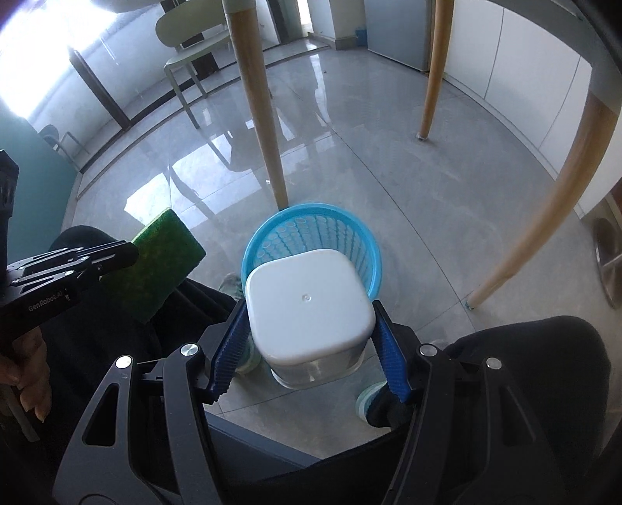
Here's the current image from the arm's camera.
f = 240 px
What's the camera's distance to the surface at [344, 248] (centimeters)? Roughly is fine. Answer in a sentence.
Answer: Measured from the camera, the surface at [344, 248] is 58 cm away.
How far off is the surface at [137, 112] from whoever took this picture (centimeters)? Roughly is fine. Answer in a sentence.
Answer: The distance between the lens and the surface at [137, 112] is 149 cm.
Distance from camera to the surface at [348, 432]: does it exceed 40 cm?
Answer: Yes
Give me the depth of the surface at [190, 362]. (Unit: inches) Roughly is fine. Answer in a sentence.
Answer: Relative to the camera, the surface at [190, 362] sits at a depth of 3 in.
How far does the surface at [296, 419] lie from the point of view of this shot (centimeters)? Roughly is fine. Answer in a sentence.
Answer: The camera sees the surface at [296, 419] at a depth of 53 cm.
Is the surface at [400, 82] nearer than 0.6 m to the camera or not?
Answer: No
